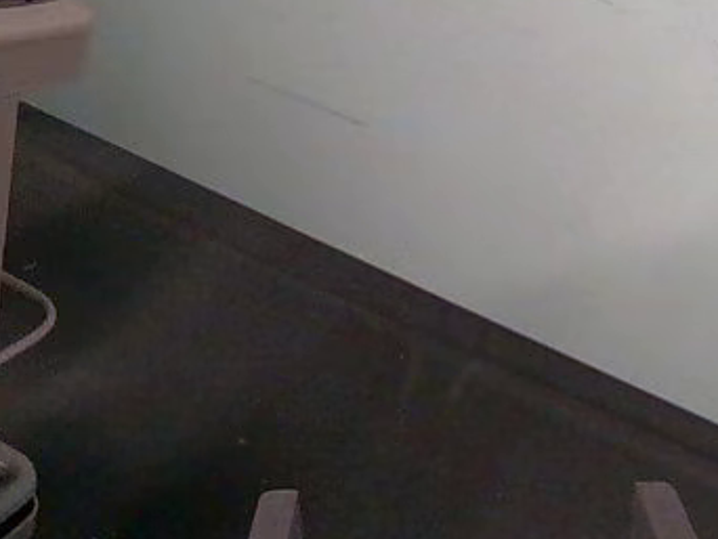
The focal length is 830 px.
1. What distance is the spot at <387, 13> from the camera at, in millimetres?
694 millimetres
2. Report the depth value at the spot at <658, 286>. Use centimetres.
70.5 centimetres
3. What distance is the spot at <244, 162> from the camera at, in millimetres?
810 millimetres
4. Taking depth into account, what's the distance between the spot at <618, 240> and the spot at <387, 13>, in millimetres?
278 millimetres
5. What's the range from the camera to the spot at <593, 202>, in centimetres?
69.5 centimetres
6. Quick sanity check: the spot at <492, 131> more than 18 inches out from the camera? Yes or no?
yes
